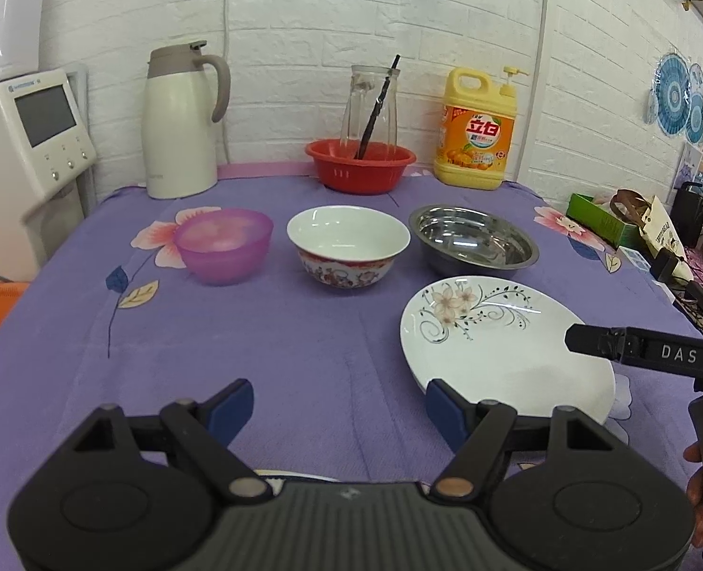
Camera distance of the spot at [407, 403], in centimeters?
22.3 centimeters.
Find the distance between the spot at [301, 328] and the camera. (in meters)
0.277 meters.
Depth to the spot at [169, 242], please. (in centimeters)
37.8 centimeters.
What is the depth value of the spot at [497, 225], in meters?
0.390 meters.
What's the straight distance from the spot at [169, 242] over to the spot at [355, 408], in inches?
11.9 inches.
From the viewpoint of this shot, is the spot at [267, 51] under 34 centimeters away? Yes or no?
No.
